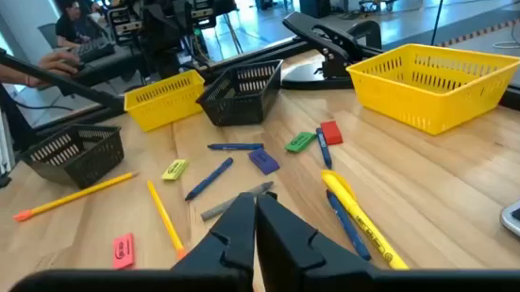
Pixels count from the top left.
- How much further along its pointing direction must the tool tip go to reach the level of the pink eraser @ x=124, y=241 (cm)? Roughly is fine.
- 18 cm.
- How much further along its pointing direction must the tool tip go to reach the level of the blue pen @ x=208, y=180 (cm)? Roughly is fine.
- 25 cm.
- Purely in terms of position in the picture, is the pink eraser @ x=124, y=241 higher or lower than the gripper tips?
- The pink eraser @ x=124, y=241 is lower in the picture.
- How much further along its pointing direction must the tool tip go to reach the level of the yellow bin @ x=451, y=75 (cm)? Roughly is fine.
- 31 cm.
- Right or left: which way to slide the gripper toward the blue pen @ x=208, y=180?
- That's left.
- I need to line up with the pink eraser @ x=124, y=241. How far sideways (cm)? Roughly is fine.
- Should be 12 cm to the left.
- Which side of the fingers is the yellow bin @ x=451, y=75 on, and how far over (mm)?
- About 278 mm to the right, I think.
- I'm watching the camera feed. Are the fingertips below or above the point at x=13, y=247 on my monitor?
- The fingertips appear above the point at x=13, y=247 in the picture.
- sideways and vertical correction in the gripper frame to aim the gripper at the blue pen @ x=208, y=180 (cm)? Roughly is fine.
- Shift 4 cm to the left and 11 cm down.
